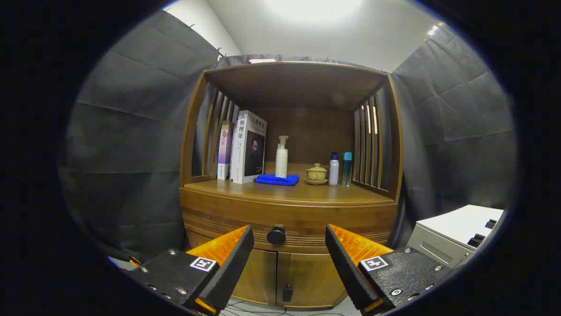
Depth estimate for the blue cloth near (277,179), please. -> 517 mm
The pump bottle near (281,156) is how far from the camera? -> 571 mm
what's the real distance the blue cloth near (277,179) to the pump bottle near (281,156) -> 106 mm
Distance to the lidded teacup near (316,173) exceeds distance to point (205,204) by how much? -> 208 mm
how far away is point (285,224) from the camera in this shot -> 294 mm
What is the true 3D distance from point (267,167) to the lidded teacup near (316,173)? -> 243 mm
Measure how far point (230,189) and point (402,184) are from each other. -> 1218 mm
